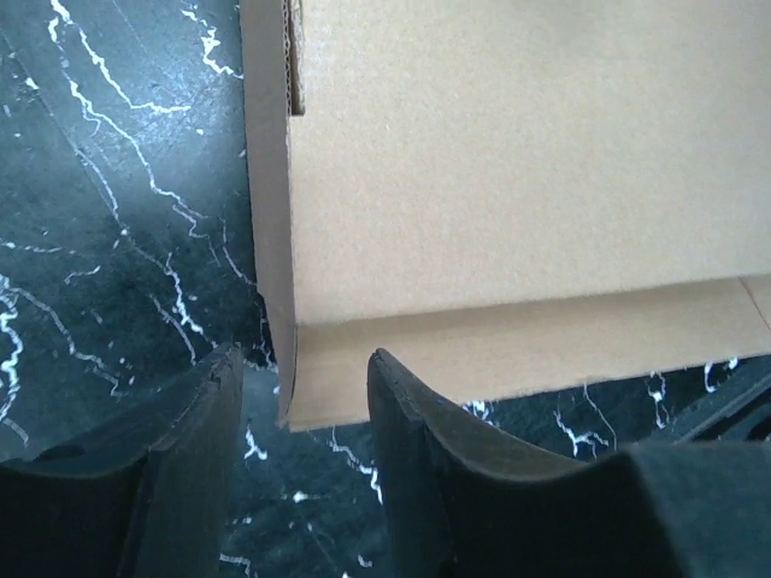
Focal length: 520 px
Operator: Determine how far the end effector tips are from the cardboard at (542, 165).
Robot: I'd put it at 3.9 in.
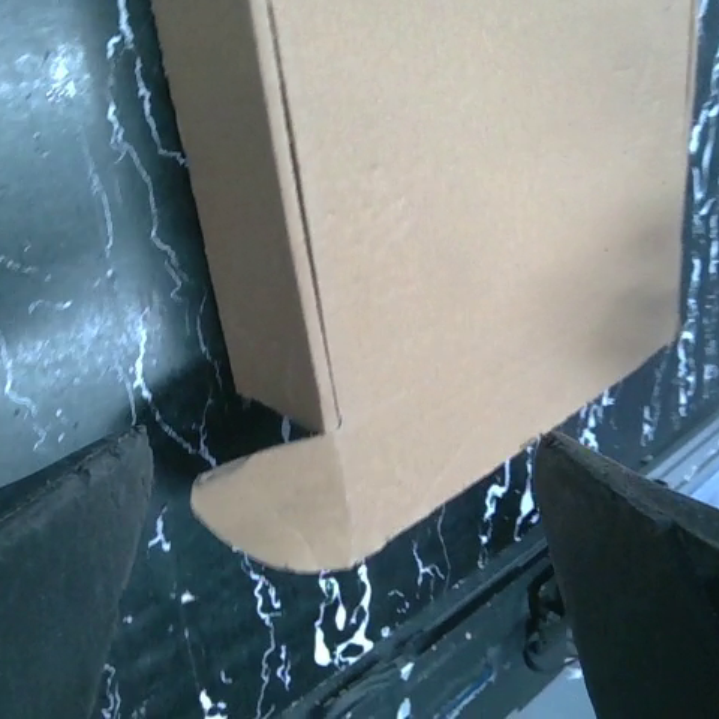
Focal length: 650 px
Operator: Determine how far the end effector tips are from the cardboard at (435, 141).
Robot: I'd put it at 4.9 in.
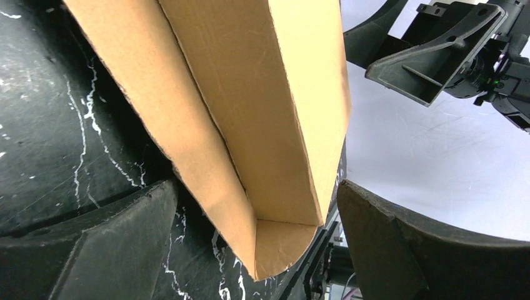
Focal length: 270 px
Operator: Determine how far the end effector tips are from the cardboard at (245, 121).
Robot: I'd put it at 1.5 in.
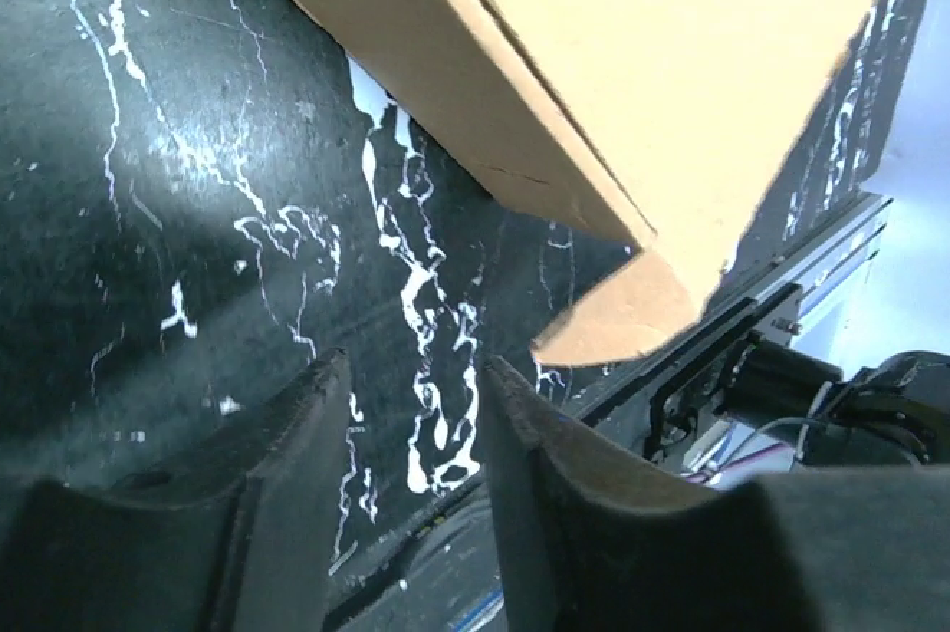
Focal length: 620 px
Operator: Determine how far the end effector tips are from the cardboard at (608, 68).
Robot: I'd put it at 3.3 in.
